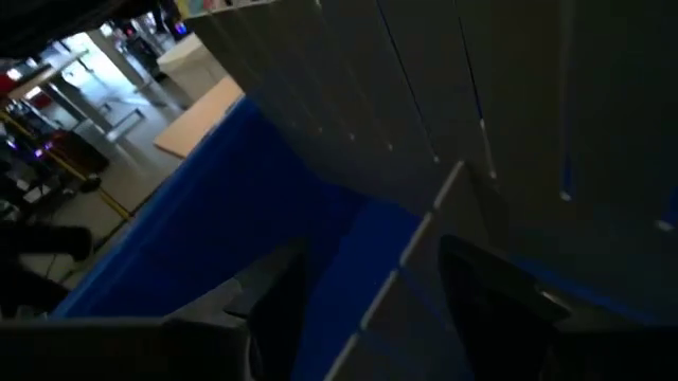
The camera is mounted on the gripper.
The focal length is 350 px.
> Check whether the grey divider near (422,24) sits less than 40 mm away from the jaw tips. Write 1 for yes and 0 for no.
0
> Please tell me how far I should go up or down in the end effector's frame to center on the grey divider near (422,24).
up by 68 mm
